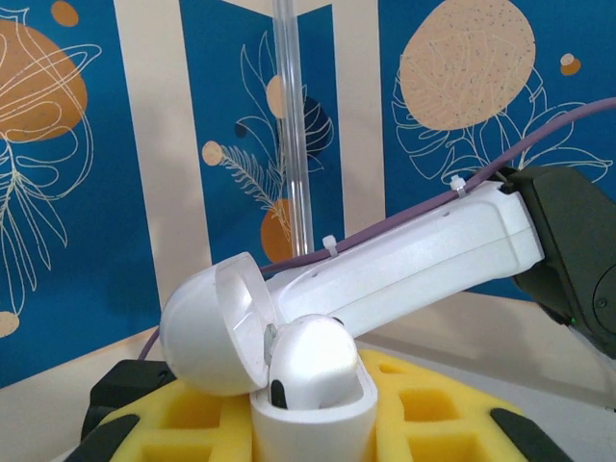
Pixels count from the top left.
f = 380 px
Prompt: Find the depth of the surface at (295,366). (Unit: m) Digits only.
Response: 0.061

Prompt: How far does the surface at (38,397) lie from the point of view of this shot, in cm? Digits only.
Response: 55.4

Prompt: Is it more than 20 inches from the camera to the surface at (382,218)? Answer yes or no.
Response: Yes

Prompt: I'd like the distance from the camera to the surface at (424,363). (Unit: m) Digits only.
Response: 0.743

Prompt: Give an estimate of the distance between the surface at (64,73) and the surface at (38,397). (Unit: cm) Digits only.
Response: 48.4

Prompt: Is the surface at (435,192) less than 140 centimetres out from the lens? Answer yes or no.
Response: Yes

